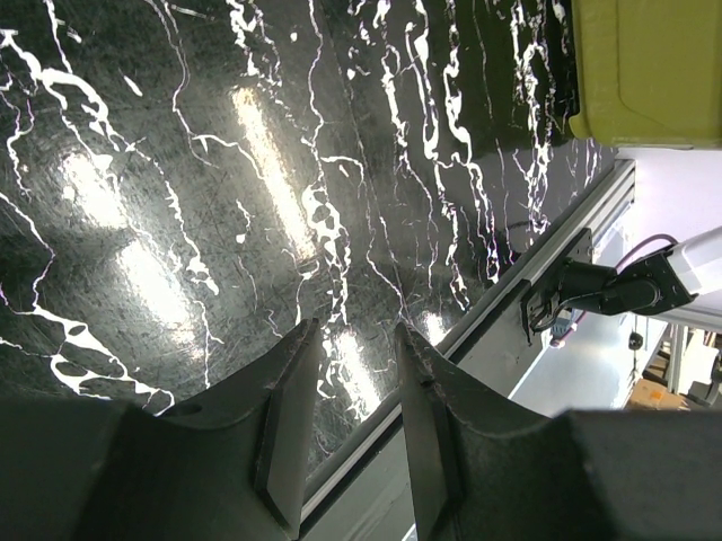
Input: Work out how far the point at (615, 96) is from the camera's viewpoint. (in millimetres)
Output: 478 mm
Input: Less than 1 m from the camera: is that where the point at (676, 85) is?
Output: yep
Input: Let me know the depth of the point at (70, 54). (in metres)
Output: 0.191 m
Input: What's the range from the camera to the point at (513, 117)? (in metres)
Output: 0.454 m
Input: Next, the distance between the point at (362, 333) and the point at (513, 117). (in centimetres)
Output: 28.1 cm
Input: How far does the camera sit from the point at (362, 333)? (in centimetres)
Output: 35.3 cm
